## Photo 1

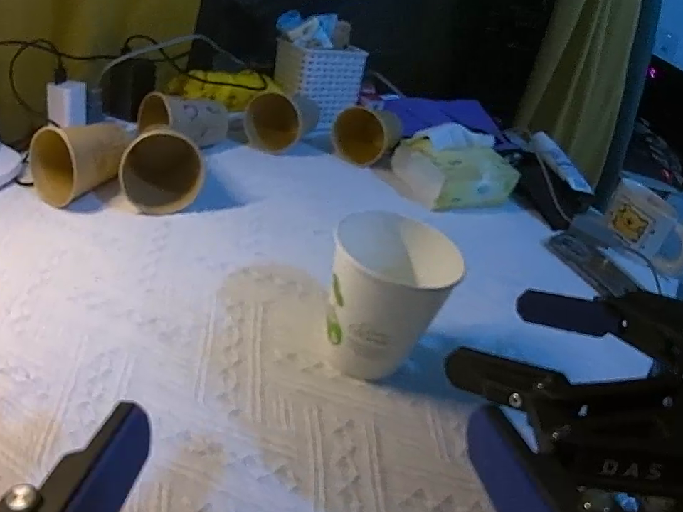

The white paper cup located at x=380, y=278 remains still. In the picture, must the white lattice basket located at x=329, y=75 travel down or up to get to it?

down

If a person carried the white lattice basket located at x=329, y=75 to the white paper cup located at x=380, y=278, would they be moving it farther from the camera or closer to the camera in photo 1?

closer

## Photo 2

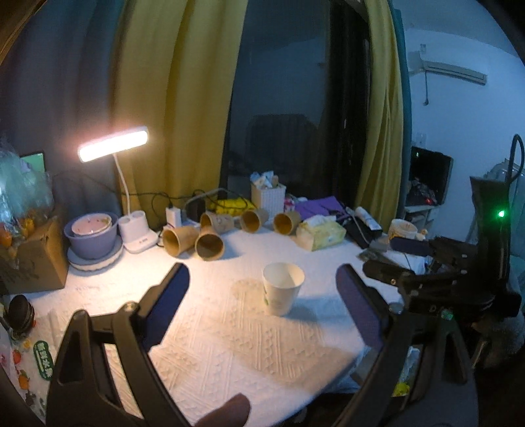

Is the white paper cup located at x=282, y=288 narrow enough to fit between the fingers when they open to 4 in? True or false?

true

